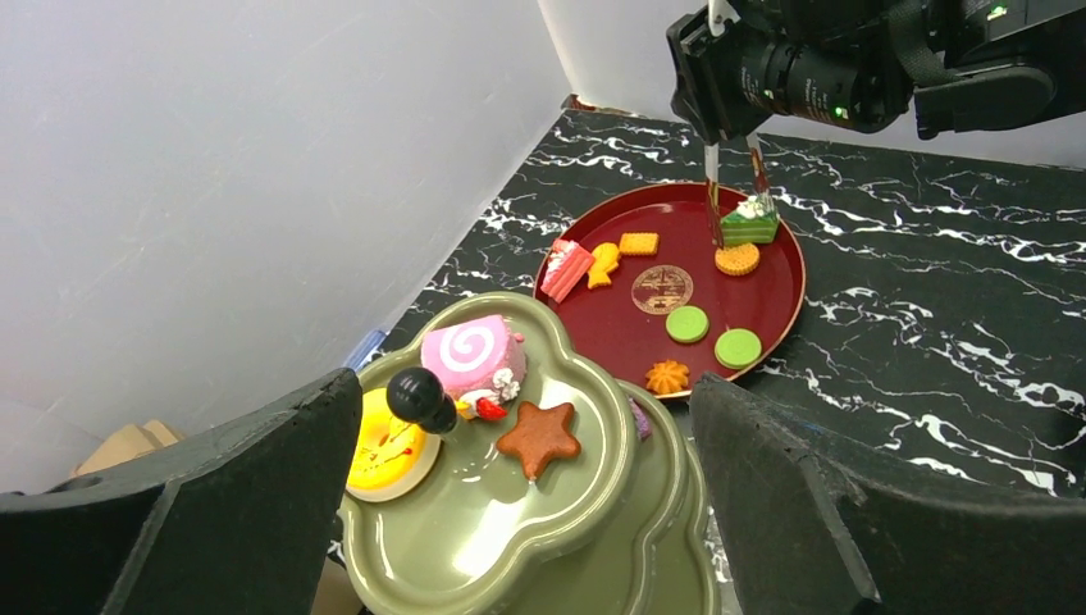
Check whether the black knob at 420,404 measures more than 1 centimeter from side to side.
Yes.

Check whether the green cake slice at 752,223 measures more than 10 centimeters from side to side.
No.

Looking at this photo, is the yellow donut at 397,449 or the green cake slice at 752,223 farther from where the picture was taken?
The green cake slice.

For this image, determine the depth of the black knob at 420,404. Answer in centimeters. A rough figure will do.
Approximately 28 centimeters.

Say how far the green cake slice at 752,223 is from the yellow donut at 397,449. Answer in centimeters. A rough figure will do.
Approximately 47 centimeters.

